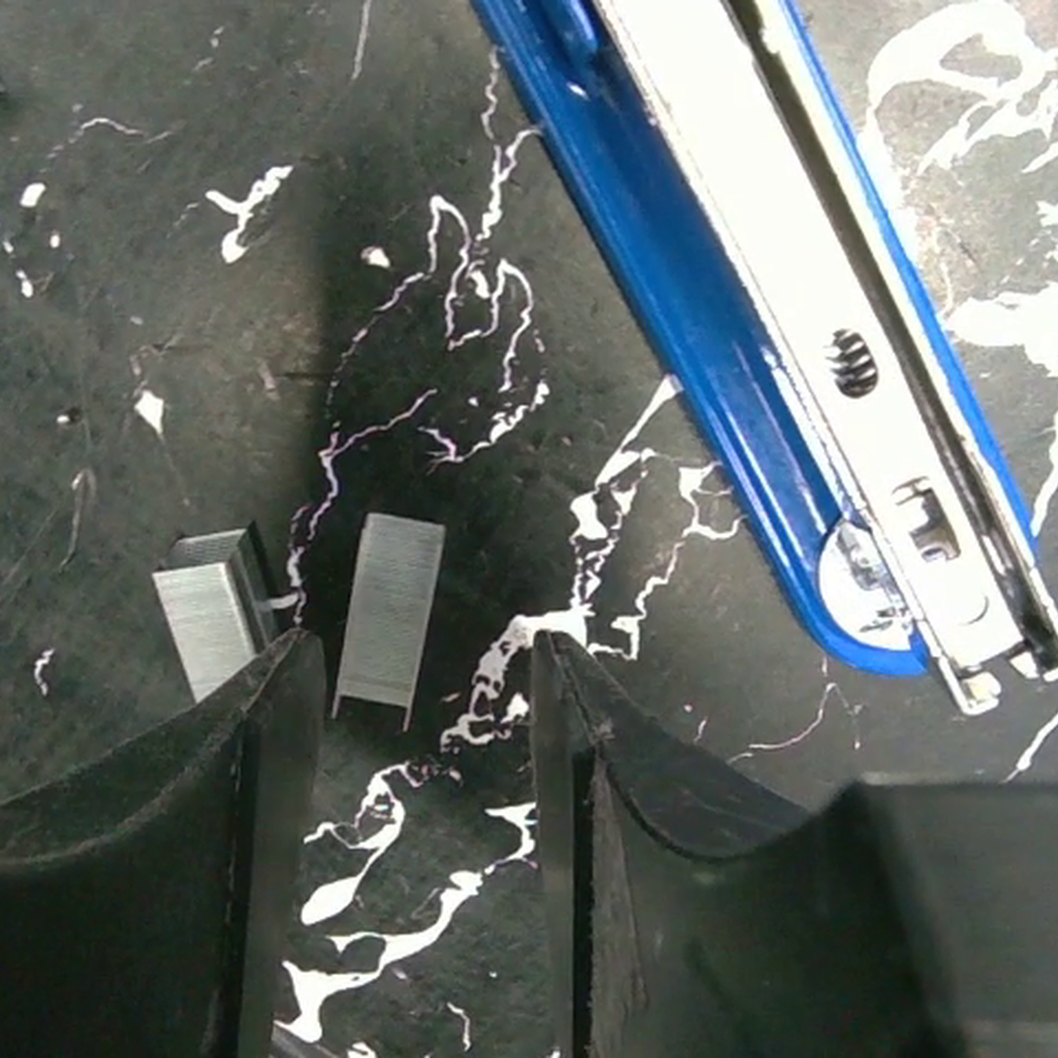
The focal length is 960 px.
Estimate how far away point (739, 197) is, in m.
0.11
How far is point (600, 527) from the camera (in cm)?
15.3
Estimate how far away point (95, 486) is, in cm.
15.4
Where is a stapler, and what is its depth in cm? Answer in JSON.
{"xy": [673, 89], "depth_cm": 10.4}
